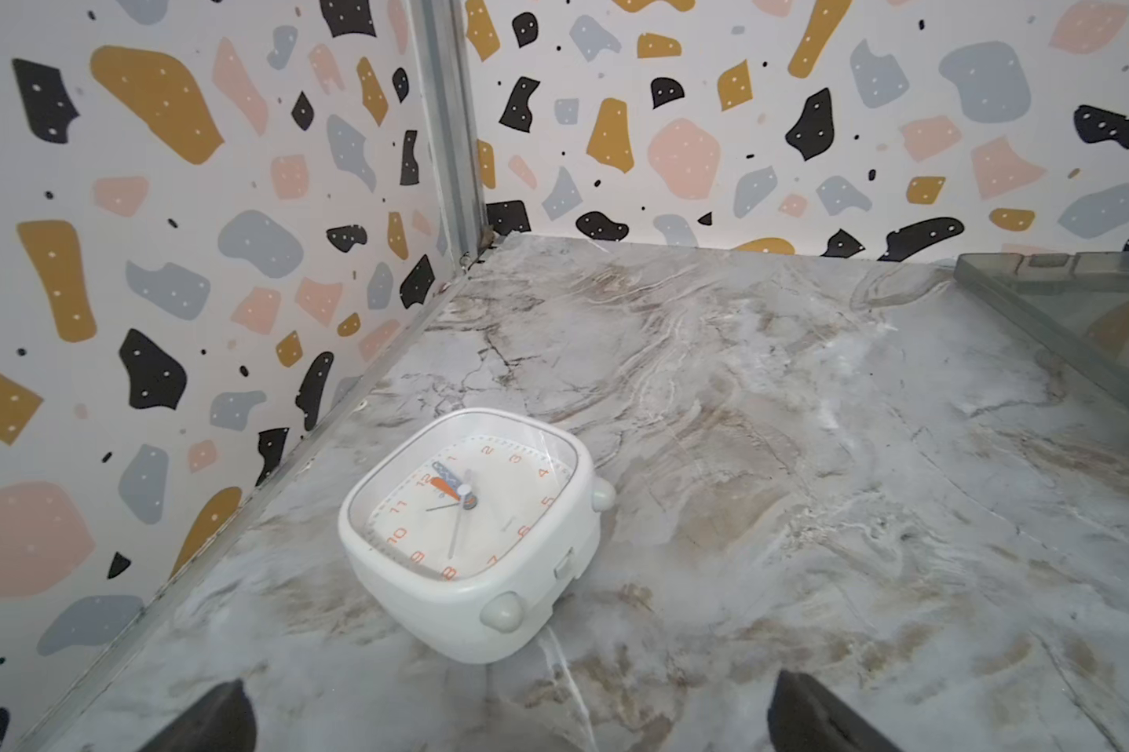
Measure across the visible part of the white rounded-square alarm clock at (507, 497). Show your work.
True size ≈ 9.5 cm
Edges: (391, 614), (571, 434)
Apparent size = √((571 − 391)² + (614 − 434)²) = 255 px
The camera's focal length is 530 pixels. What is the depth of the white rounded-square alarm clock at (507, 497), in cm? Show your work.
Distance from the camera = focal length × true size ÷ apparent size = 530 × 9.5 ÷ 255 = 19.7 cm
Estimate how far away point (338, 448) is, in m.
0.304
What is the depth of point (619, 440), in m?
0.285
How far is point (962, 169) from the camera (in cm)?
37.8
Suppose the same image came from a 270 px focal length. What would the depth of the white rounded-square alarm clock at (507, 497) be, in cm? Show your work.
Distance from the camera = focal length × true size ÷ apparent size = 270 × 9.5 ÷ 255 = 10.1 cm
